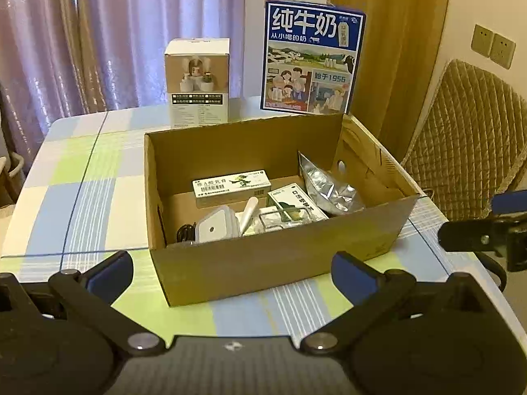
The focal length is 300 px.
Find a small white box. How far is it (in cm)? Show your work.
Pixel: (230, 188)
Edge pixels: (194, 194), (269, 182)
Size in pixels = √((269 - 194)² + (194 - 182)²) = 76 px
True size ≈ 11.8 cm
Distance = focal length · true size / size in pixels = 300 · 11.8 / 76 = 46.6 cm
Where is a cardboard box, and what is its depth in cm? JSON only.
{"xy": [230, 267], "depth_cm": 30.2}
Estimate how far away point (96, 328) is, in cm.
6.4
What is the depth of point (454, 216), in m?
0.759
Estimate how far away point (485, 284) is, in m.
0.342
